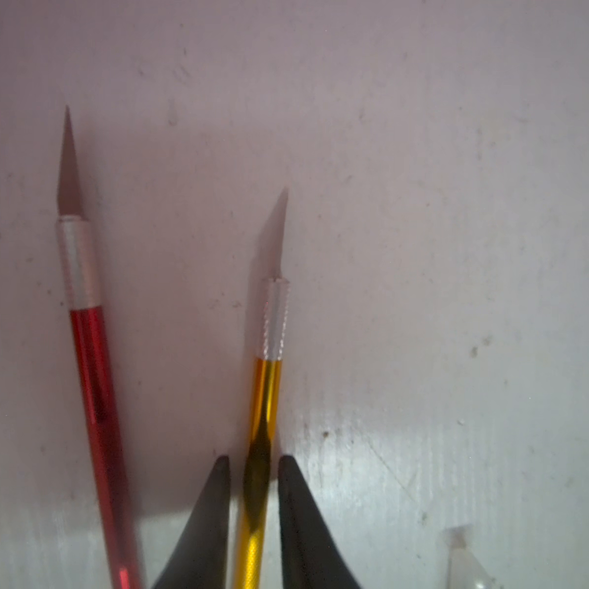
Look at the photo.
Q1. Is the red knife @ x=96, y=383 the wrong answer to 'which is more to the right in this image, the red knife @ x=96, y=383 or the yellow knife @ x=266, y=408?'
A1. yes

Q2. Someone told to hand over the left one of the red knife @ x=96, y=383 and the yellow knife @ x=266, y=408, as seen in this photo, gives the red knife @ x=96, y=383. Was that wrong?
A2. no

